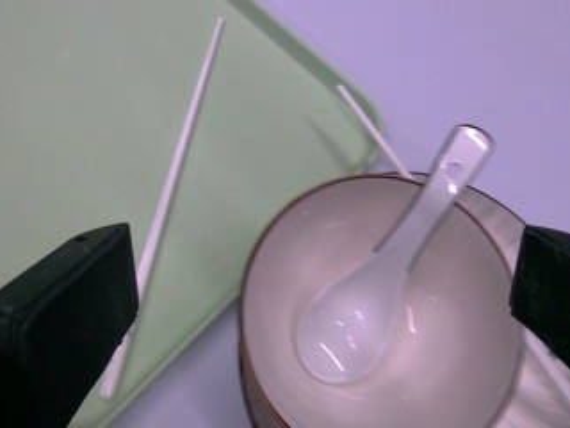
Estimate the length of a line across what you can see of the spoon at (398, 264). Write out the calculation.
Physical size ≈ 13.4 cm
Edges: (312, 375), (493, 143)
Apparent size = √((493 − 312)² + (375 − 143)²) = 294 px
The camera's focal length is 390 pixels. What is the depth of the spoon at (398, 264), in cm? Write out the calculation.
Depth = focal length × physical size / apparent size = 390 × 13.4 / 294 = 17.8 cm
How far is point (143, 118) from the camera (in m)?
0.243
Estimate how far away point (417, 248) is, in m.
0.172
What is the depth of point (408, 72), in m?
0.269
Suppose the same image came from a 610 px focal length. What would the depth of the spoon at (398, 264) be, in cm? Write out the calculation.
Depth = focal length × physical size / apparent size = 610 × 13.4 / 294 = 27.8 cm
